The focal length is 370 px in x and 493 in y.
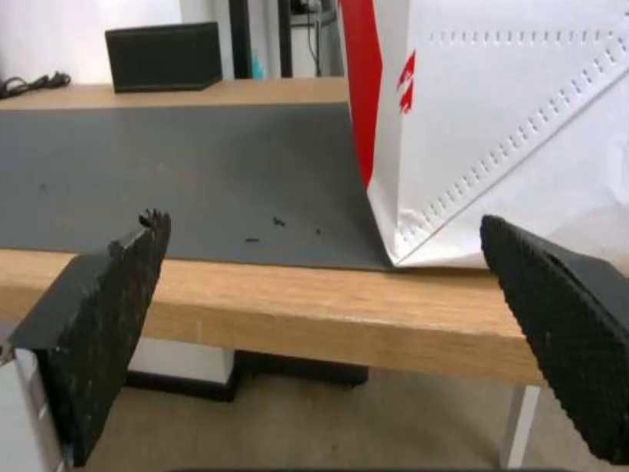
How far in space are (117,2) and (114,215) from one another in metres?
0.709

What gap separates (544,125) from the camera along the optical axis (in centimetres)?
20.8

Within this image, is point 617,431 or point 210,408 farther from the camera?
point 210,408

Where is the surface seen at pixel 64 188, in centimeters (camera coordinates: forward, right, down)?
(38.5, -26.9, -3.9)

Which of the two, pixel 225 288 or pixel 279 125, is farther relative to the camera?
pixel 279 125

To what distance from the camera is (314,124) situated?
0.519 metres

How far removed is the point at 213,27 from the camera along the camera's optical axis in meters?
0.793

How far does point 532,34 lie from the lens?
196mm

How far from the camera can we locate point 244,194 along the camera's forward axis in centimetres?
35.4

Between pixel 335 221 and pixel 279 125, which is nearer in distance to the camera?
pixel 335 221

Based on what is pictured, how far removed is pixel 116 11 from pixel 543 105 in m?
0.945

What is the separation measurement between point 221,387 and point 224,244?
1.044 meters

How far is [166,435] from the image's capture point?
1.155 meters

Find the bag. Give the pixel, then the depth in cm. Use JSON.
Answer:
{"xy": [541, 119], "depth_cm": 20.8}

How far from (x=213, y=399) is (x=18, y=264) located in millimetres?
1051

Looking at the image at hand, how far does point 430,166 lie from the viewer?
22.4 centimetres

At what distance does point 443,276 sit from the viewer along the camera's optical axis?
0.835ft

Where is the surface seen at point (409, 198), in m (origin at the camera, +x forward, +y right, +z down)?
(0.230, 0.057, -0.017)
